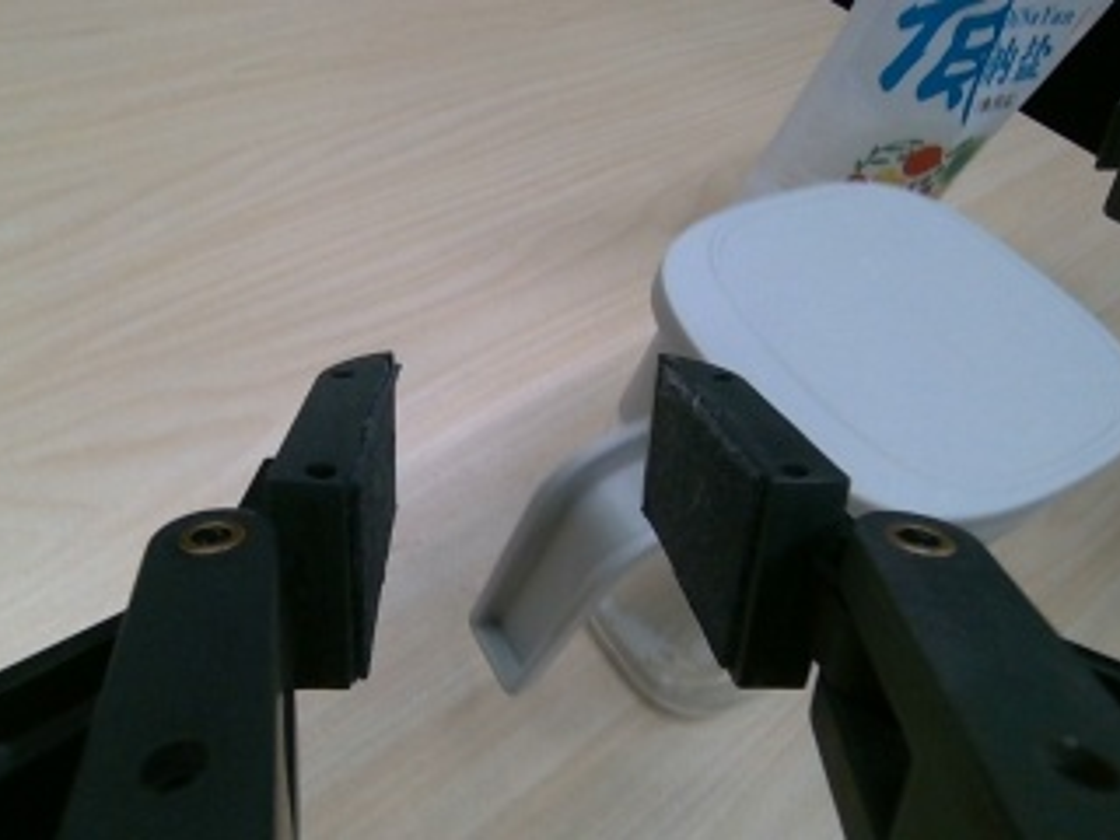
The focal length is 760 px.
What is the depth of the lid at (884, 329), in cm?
13.1
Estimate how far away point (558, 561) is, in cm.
14.9
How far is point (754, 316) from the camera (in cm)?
13.3
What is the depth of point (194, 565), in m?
0.07
